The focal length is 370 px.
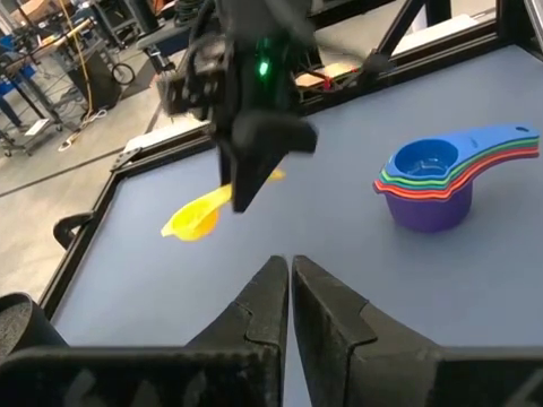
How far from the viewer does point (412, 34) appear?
0.716 metres

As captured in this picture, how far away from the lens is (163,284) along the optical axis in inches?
18.17

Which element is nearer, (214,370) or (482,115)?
(214,370)

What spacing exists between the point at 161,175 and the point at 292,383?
0.478 meters

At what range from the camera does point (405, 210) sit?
363 millimetres

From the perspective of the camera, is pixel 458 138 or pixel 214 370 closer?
pixel 214 370

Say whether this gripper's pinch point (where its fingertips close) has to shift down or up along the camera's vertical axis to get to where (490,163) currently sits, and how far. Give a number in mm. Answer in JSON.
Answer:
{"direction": "up", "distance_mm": 56}

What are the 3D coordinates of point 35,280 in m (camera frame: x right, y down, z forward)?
(-1.503, 0.494, 2.245)

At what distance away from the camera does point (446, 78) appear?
0.569 meters

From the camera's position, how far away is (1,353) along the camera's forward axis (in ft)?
1.127

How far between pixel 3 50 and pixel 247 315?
16.059 ft

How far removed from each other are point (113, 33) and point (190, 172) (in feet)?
16.594

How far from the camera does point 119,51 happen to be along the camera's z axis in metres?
4.977

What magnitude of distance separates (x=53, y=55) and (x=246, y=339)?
534.3 cm

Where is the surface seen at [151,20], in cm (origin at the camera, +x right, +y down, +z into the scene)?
(-33.6, -50.8, 100.3)

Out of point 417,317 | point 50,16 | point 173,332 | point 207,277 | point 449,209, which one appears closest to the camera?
point 417,317

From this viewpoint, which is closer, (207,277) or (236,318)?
(236,318)

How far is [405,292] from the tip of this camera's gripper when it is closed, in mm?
260

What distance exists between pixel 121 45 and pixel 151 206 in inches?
200.68

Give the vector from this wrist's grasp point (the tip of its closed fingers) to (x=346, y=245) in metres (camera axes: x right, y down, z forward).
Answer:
(0.075, 0.026, 0.290)

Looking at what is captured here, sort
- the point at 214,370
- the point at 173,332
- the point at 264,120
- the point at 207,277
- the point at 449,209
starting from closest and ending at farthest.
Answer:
the point at 214,370, the point at 264,120, the point at 449,209, the point at 173,332, the point at 207,277

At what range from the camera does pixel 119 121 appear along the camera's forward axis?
12.844 feet

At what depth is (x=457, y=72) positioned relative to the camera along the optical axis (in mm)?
568

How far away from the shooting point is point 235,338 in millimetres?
60

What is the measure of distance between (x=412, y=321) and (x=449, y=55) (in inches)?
18.03

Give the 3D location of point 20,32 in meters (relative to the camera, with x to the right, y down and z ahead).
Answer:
(-2.877, -1.968, 4.051)

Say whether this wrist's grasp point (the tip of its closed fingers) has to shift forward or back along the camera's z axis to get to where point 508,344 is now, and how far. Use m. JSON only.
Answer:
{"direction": "forward", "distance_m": 0.165}
